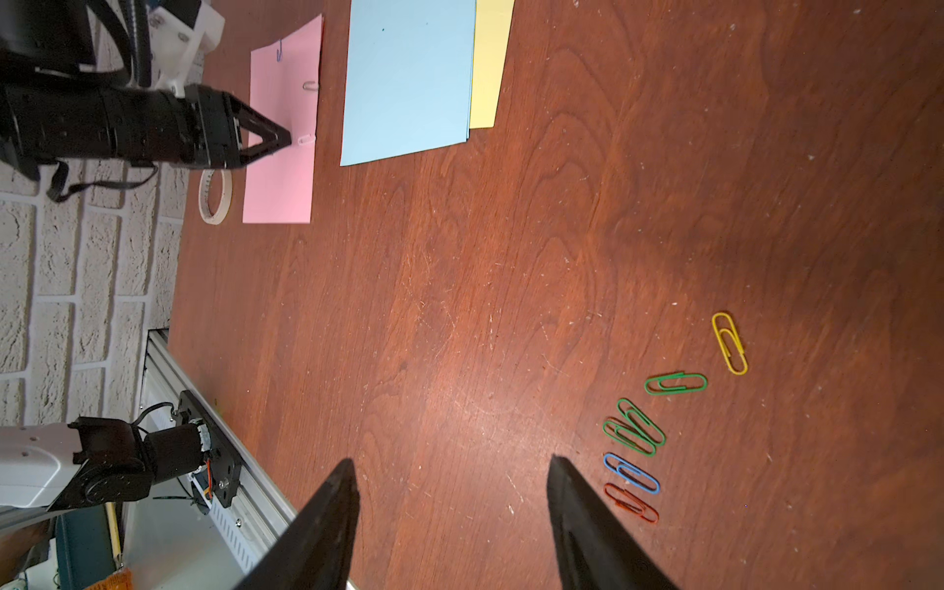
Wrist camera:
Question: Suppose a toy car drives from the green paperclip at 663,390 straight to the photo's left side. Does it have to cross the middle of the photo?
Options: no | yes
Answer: yes

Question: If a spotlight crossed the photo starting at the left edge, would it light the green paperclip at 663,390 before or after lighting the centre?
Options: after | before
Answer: after

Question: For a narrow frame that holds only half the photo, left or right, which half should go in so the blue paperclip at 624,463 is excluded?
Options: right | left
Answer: left

